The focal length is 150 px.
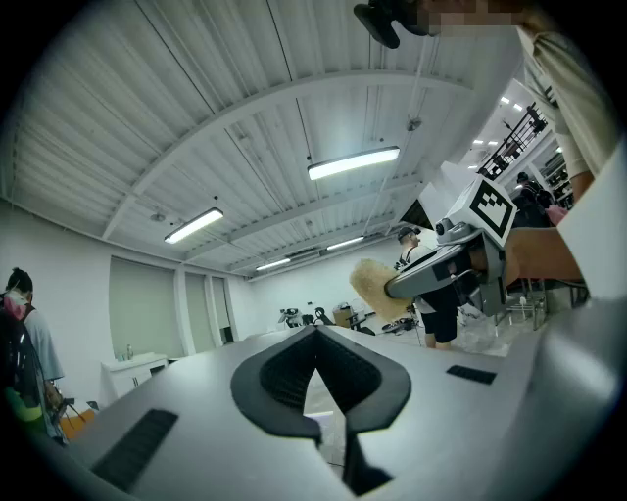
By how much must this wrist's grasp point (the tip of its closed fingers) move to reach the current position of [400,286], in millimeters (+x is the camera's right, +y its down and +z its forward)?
(101, -9, 56)

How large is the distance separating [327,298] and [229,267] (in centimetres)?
345.3

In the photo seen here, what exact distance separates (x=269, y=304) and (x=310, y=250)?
8.284ft

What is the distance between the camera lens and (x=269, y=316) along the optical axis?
5064 mm

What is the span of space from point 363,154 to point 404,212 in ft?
9.153

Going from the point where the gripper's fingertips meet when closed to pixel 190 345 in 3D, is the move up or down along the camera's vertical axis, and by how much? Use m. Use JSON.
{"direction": "down", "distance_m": 2.050}

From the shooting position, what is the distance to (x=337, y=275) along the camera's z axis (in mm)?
5024

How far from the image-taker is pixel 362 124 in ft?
4.474

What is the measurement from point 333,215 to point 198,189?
268.9 centimetres

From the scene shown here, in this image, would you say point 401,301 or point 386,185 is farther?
point 386,185

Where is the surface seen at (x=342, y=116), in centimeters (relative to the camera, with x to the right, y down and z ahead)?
(31.9, -144.8, 124.0)

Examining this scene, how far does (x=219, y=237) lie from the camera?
2571 mm

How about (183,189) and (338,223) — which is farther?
(338,223)

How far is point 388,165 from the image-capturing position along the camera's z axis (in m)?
2.135

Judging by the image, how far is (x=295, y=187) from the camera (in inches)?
85.24

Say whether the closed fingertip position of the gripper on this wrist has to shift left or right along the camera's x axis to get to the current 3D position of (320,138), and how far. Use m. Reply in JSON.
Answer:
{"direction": "right", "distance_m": 0.085}

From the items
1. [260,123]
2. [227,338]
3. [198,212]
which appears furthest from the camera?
[227,338]

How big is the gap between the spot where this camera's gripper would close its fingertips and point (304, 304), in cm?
523.3

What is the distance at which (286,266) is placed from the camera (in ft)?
16.673

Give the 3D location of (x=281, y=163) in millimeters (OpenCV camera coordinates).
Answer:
(-394, -1103, 1680)

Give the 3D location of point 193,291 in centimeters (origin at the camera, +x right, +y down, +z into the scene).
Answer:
(-312.0, 105.9, 315.2)

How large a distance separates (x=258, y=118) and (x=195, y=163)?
2.805 ft

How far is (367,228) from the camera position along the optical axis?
4.040 m

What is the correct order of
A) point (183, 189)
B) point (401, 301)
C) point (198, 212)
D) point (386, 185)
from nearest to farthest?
1. point (401, 301)
2. point (183, 189)
3. point (198, 212)
4. point (386, 185)

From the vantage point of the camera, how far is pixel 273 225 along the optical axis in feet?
8.812

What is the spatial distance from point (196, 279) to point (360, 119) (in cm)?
484.1
